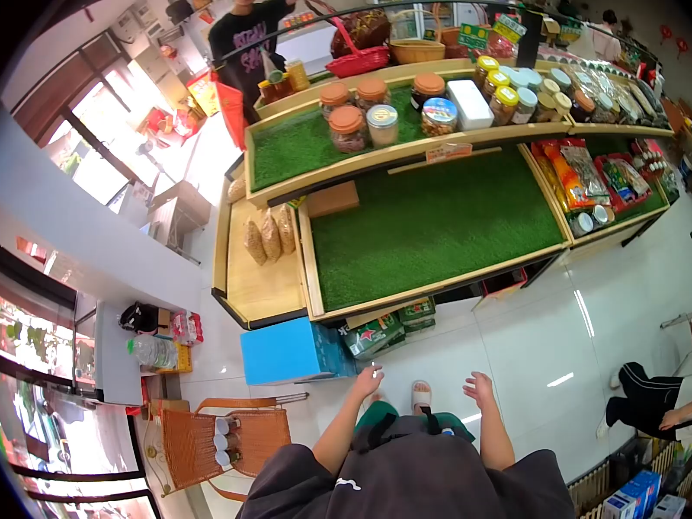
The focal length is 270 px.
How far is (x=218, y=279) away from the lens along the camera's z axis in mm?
1291

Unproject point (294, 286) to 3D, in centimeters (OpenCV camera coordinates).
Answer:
(-24.2, 12.3, 122.0)

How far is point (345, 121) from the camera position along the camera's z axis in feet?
2.223

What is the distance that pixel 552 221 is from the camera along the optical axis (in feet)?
3.199

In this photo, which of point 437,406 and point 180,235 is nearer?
point 437,406

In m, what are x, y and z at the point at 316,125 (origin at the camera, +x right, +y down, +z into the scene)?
(-0.110, -0.472, 0.851)

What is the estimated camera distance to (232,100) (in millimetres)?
714

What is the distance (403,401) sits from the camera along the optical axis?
140.2cm

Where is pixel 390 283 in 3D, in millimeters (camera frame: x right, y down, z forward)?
(176, 97, 1050)

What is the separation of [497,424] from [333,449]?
38.4cm

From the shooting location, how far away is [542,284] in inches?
55.55

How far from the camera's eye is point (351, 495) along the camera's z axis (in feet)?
0.736

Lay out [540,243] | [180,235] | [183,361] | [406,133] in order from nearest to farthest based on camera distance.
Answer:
[406,133] < [540,243] < [183,361] < [180,235]

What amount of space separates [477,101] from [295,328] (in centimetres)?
106.3

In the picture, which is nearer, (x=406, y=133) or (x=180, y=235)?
(x=406, y=133)

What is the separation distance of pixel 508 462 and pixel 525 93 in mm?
975

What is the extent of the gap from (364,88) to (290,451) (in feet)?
3.128

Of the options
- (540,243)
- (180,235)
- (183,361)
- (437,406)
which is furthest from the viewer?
(180,235)

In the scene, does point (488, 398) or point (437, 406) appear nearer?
point (488, 398)

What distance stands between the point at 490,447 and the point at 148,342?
2080 millimetres

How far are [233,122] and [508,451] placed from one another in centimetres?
119.9

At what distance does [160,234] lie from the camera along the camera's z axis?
6.151ft

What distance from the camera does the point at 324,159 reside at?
80.2cm
